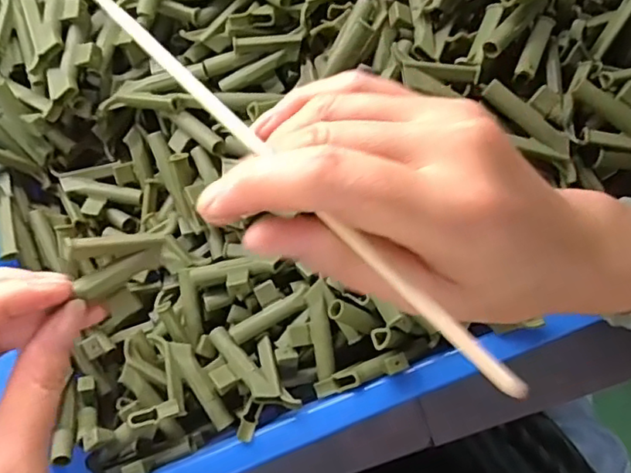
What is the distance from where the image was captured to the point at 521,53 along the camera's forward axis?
0.315 meters

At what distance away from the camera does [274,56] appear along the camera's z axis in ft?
1.132

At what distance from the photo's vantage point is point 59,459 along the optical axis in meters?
0.306

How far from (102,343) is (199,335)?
0.059 metres

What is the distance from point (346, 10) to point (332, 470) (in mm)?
296

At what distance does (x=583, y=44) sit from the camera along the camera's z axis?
331 millimetres

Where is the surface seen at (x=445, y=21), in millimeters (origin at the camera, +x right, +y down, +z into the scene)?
(76, -126, 334)

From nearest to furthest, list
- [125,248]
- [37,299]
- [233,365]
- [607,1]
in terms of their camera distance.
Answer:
[37,299] < [125,248] < [233,365] < [607,1]

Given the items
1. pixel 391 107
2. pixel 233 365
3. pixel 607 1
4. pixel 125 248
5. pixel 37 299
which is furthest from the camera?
pixel 607 1

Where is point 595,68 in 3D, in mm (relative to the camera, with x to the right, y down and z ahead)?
(155, -93, 316)

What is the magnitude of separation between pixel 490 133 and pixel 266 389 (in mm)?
189

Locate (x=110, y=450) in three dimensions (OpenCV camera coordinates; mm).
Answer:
(-114, 119, 321)

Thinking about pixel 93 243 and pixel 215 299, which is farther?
pixel 215 299

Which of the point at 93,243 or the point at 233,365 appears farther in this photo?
the point at 233,365

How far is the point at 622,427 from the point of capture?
1.791 ft

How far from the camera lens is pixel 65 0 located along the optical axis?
33.5cm

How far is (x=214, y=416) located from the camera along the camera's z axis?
0.318 m

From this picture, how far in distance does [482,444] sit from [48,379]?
365 mm

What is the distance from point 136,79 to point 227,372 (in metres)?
0.187

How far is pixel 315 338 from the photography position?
1.050 ft

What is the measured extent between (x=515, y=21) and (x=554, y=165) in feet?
0.263

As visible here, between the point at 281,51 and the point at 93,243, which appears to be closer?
the point at 93,243

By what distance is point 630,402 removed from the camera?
0.535 meters
